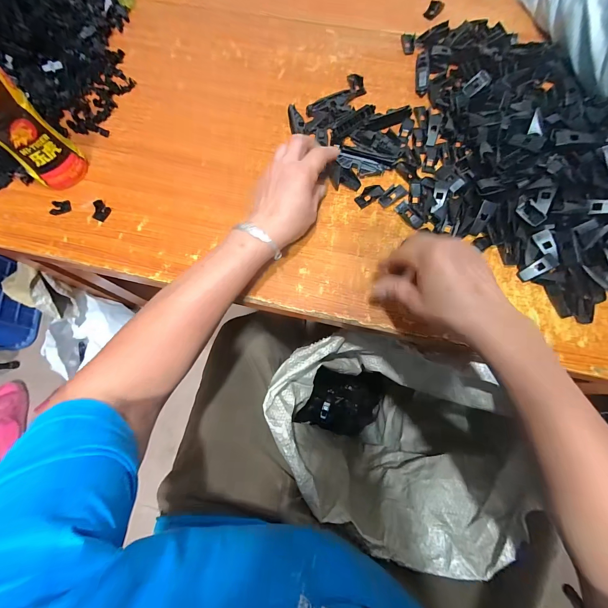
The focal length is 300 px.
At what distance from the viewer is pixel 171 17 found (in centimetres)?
51.4

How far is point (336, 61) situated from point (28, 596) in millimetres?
650

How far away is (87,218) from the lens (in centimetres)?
40.4

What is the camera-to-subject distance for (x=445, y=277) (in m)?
0.246

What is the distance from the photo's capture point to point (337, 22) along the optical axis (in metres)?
0.494

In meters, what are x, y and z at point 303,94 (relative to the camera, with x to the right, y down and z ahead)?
(-0.001, -0.325, 0.459)

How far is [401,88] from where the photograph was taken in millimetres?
456

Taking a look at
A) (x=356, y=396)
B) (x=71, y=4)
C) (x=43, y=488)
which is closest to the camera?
(x=43, y=488)

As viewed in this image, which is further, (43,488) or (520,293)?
(520,293)

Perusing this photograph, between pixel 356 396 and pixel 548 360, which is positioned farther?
pixel 356 396

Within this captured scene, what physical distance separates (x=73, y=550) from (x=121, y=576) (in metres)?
0.035

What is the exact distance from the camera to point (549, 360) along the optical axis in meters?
0.231

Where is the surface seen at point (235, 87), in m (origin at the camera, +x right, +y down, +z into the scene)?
(-0.109, -0.347, 0.473)

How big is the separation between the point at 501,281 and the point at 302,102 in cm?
38.5

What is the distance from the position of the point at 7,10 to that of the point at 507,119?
0.707m

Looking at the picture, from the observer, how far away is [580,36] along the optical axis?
1.329ft

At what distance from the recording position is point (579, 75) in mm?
414

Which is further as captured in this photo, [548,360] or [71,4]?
[71,4]

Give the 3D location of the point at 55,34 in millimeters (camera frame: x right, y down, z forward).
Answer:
(-379, -410, 450)

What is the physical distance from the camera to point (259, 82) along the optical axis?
1.548ft

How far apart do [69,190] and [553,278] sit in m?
0.644

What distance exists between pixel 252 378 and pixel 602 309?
456mm

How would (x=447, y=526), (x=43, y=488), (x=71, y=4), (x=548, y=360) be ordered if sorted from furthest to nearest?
(x=71, y=4) > (x=447, y=526) > (x=548, y=360) > (x=43, y=488)
